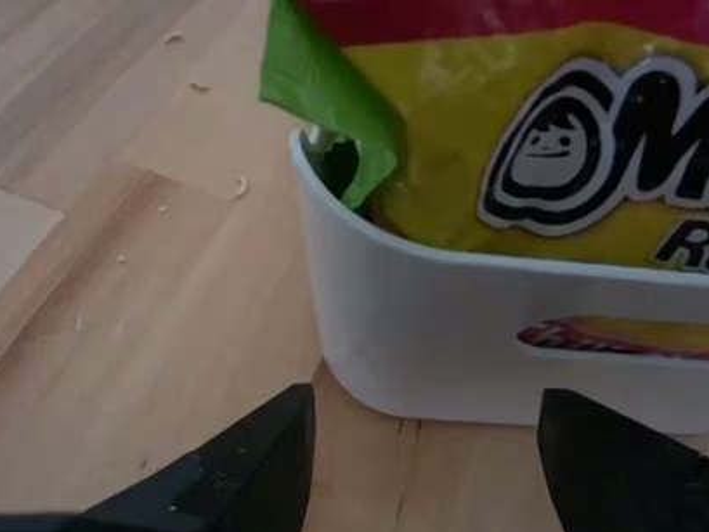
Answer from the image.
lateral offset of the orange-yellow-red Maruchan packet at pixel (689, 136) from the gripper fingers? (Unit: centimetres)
Right: 2.4 cm.
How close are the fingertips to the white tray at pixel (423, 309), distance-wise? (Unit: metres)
Roughly 0.029 m.
